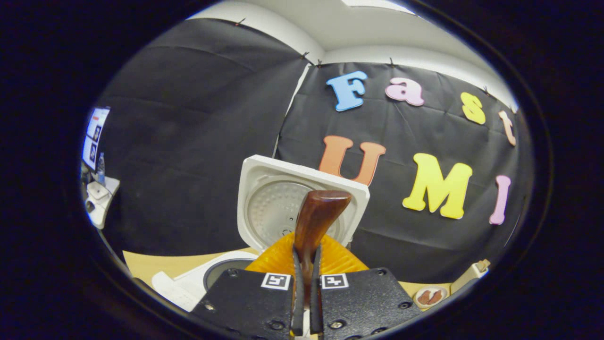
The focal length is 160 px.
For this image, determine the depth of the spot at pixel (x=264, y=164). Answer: 24 cm
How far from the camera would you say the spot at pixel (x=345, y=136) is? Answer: 75 cm
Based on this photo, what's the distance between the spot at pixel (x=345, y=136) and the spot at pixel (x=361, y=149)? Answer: 12 cm
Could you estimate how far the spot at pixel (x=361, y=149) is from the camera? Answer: 70 cm
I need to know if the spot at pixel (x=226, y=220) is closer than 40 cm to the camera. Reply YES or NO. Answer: NO
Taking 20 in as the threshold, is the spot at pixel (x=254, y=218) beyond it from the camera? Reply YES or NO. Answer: NO
